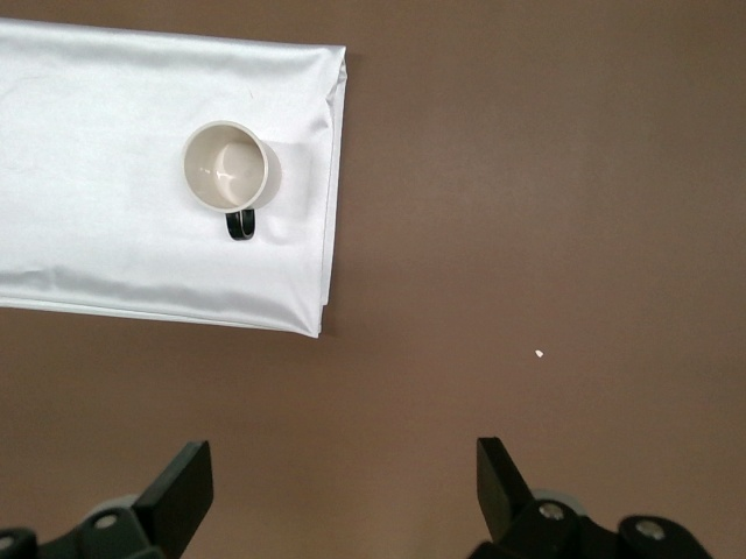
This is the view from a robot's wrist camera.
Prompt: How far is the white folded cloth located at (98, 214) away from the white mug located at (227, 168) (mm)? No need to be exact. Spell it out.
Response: one hundred seventy-six millimetres

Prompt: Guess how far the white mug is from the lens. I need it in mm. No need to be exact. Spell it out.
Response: five hundred fifty-six millimetres

